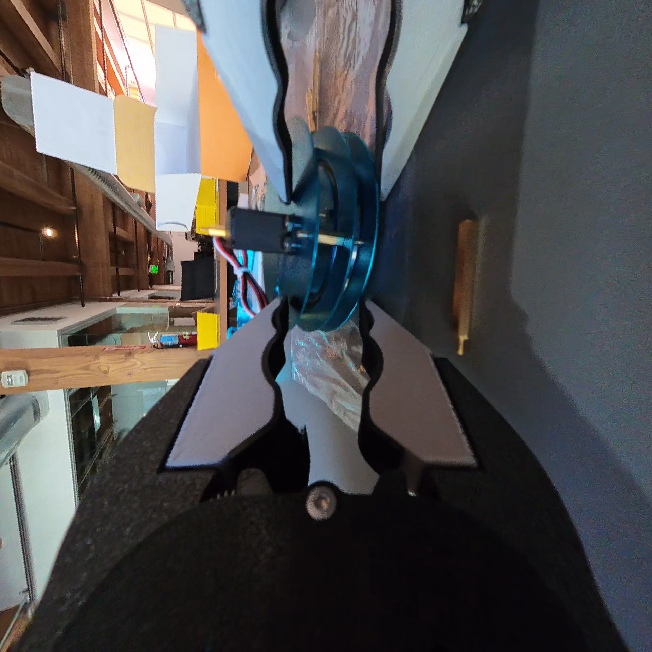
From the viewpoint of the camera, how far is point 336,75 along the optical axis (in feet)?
0.63

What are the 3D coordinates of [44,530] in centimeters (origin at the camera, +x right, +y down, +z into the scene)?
(-363.8, 263.8, 353.3)

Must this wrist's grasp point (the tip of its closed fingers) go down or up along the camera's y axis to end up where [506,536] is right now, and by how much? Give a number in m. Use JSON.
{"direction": "down", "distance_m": 0.053}

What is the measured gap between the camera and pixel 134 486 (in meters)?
0.06

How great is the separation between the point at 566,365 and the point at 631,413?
0.01m

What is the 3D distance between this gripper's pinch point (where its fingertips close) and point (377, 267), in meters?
0.03

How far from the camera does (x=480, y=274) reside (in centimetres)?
9.5

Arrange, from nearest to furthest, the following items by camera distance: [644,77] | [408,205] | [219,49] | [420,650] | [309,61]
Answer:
[420,650] → [644,77] → [219,49] → [408,205] → [309,61]

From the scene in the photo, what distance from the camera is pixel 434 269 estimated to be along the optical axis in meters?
0.11

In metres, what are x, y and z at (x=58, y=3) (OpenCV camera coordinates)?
(-4.385, -5.275, 4.480)

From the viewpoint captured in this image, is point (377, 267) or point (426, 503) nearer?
point (426, 503)

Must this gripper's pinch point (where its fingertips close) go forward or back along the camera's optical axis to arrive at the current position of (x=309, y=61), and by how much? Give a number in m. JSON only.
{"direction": "forward", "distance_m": 0.083}

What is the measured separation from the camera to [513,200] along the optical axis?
0.09m

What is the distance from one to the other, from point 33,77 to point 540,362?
1.58m

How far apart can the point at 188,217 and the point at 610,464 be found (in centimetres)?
84.1

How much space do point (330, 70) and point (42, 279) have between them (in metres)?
7.01

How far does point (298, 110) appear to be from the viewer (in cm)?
26.2

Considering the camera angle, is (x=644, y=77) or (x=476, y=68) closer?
(x=644, y=77)

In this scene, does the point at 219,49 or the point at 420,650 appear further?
the point at 219,49

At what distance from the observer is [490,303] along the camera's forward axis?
9.2 cm

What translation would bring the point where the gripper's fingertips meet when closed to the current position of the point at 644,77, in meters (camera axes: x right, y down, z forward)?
(0.070, -0.040, -0.093)

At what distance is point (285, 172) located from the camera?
0.400 ft

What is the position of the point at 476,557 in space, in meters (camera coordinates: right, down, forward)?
(0.025, 0.038, 0.045)

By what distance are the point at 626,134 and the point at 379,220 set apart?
9.5 cm

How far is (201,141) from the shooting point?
1.496 ft

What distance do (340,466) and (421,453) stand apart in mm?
148

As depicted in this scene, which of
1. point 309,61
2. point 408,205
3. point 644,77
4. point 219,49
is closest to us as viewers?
point 644,77
